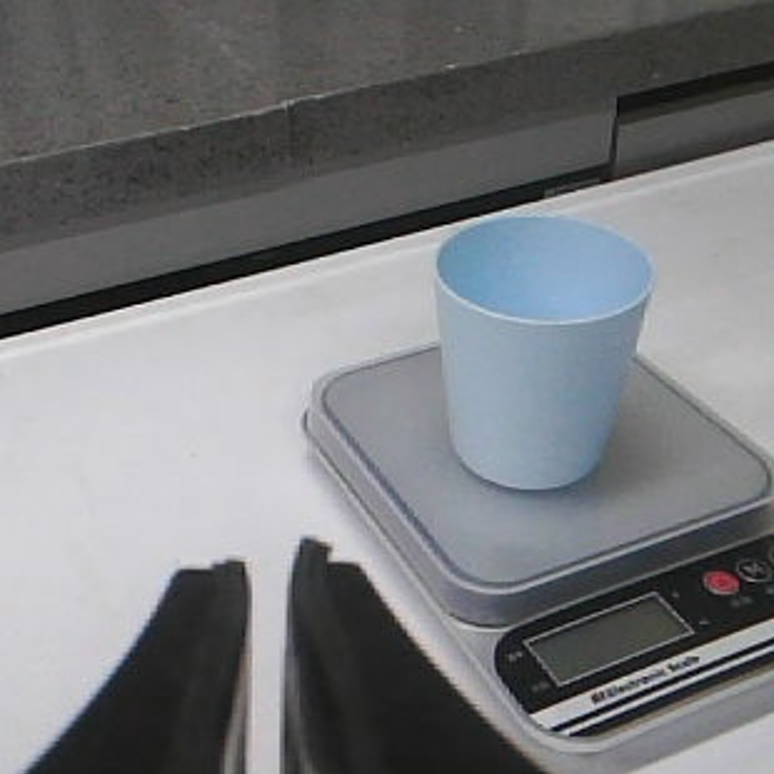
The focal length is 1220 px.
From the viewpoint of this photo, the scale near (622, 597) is 0.43 m away.
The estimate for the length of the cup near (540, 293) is 0.10 m.
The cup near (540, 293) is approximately 0.07 m in width.
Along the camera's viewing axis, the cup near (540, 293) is 0.46 m out.
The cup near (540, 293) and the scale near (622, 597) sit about 0.11 m from each other.
